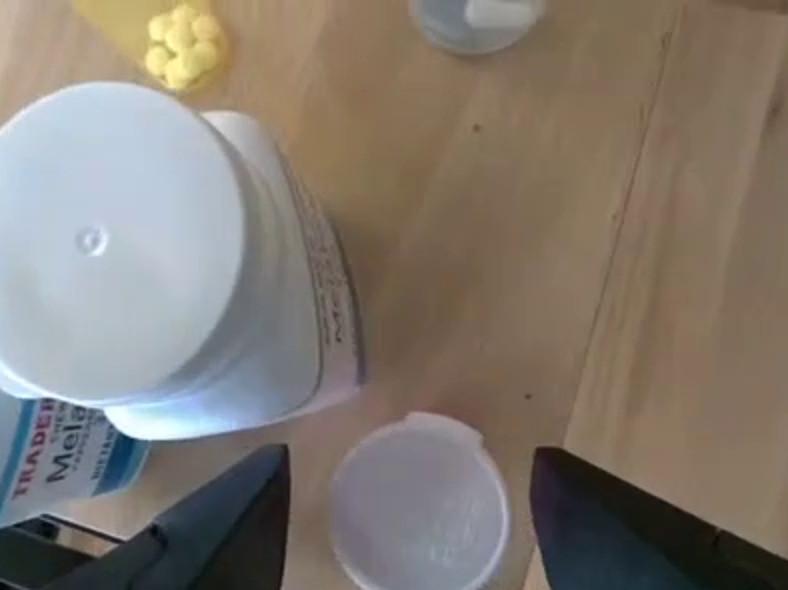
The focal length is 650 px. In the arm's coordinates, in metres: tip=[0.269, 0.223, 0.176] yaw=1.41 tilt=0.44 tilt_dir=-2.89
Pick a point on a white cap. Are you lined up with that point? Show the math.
White cap: at (105, 213)
Going straight down, the gripper lands at: (465, 428)
Offset right in the image ≈ -0.034 m
Offset up in the image ≈ 0.035 m
Image right, in the arm's axes = (cos(yaw), sin(yaw)) = (cos(1.41), sin(1.41)) = (0.160, 0.987)
Image up, in the arm's axes = (-sin(yaw), cos(yaw)) = (-0.987, 0.160)
Move = offset right × image right + offset up × image up = -0.034 × (0.160, 0.987) + 0.035 × (-0.987, 0.160) = (-0.040, -0.028) m
Target = tip + move = (0.269, 0.223) + (-0.040, -0.028) = (0.229, 0.195) m
Distance to move = √((-0.040)² + (-0.028)²) = 0.049 m
Lined up (within 0.02 m)? 0.049 ≥ 0.02, so no
